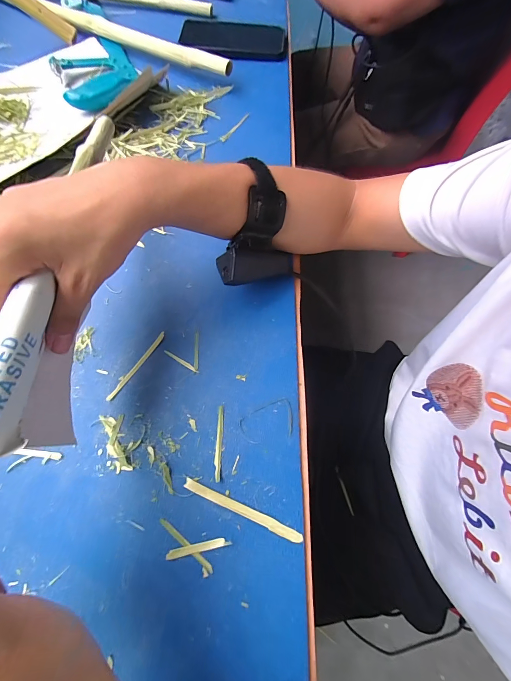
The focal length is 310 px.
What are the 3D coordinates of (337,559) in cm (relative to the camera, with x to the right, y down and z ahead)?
(12.5, 33.3, 47.2)

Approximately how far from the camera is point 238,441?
27.6 centimetres

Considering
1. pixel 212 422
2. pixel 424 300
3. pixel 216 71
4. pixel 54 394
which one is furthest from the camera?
pixel 424 300

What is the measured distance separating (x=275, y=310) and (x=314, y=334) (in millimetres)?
1017

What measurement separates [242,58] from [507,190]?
1.546 feet

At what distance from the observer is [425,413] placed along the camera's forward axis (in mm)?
365

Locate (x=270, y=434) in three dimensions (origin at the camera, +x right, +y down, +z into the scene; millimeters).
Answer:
(13, 84, 278)

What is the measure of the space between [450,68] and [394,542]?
38.57 inches

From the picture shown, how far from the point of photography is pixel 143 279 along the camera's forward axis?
0.341 meters

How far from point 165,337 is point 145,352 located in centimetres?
2.4

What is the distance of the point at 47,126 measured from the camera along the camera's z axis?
42.4 centimetres

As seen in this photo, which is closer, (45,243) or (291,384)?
(45,243)

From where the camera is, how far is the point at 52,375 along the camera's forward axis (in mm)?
228

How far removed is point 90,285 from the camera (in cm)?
22.0

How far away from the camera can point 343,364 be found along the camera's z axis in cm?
60.9

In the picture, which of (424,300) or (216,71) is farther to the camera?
(424,300)

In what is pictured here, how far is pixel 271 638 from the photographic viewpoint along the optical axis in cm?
22.7

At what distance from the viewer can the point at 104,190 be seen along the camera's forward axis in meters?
0.206

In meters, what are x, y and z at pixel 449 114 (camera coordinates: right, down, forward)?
(0.510, -0.595, 0.817)

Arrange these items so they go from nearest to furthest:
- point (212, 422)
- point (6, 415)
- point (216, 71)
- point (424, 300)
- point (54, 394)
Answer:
point (6, 415), point (54, 394), point (212, 422), point (216, 71), point (424, 300)

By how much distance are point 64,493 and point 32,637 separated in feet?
0.453

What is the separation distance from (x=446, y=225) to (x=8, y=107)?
0.568 metres

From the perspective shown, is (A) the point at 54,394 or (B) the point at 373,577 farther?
(B) the point at 373,577
